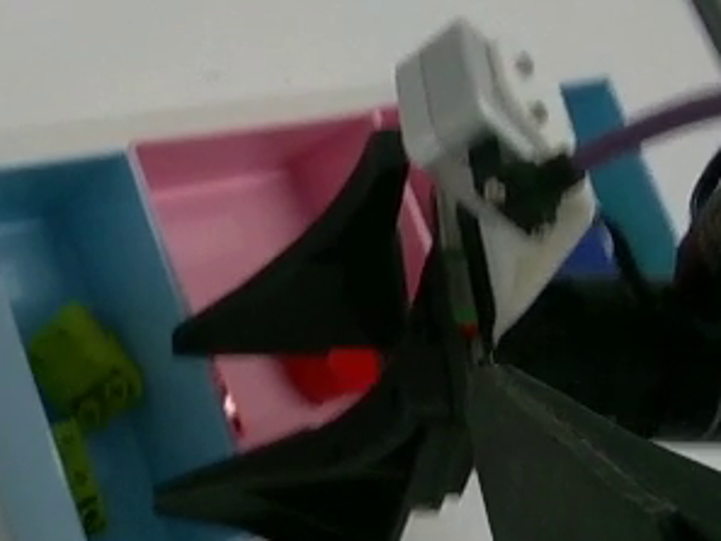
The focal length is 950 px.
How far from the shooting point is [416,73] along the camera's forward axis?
0.26 metres

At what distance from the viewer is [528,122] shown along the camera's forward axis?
24.0 centimetres

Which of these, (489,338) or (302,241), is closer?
(489,338)

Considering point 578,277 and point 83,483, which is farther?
point 83,483

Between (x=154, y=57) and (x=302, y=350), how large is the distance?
218mm

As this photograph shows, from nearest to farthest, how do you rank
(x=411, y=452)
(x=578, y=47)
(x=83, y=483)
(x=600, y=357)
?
1. (x=411, y=452)
2. (x=600, y=357)
3. (x=83, y=483)
4. (x=578, y=47)

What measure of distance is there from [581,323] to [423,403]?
6.9 cm

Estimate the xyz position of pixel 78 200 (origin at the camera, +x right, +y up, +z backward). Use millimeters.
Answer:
(-126, 31, -412)

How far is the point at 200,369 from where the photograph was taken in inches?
14.88

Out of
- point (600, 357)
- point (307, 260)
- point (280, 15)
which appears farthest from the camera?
point (280, 15)

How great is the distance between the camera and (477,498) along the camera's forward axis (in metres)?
0.55

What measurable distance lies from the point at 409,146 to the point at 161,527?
0.24 m

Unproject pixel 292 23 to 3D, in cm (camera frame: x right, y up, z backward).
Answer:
(-4.3, 15.2, -58.3)

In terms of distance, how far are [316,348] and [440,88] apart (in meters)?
0.15

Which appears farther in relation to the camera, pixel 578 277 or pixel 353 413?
pixel 578 277

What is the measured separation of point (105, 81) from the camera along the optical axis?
0.48 meters

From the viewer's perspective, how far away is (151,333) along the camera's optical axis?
396 mm

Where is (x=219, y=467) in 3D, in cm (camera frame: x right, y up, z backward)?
(-4.6, -6.4, -30.5)

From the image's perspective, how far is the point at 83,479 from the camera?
379mm

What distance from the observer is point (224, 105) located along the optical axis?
526mm

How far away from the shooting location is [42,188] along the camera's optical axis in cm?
38.4

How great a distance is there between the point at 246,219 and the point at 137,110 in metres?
0.08
